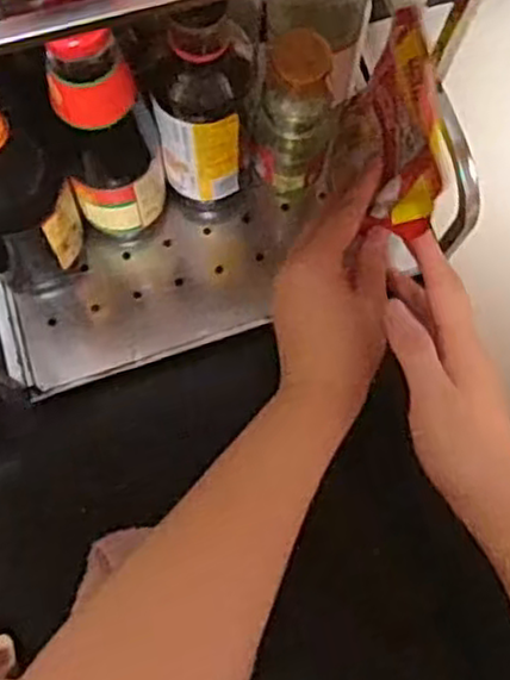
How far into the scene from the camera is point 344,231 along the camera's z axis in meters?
0.499

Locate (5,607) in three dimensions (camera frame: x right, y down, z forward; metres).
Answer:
(-0.159, 0.165, 0.598)

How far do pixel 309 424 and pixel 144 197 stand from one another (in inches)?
7.49

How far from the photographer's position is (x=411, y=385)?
45.8cm

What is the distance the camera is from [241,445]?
1.482 ft

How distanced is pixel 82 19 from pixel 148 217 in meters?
0.205

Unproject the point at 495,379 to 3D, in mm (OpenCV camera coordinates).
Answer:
(124, 18, 444)

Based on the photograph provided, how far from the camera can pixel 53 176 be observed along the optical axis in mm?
486

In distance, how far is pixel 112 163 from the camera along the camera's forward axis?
497mm

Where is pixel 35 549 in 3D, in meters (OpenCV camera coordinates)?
(-0.144, 0.132, 0.606)

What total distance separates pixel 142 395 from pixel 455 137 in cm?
29.4

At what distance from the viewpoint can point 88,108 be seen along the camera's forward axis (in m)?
0.430

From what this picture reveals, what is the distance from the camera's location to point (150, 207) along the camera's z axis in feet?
1.849

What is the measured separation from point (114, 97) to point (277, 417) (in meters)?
0.188

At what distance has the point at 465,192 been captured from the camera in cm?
49.2

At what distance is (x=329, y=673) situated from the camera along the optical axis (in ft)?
2.100

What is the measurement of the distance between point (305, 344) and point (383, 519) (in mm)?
240
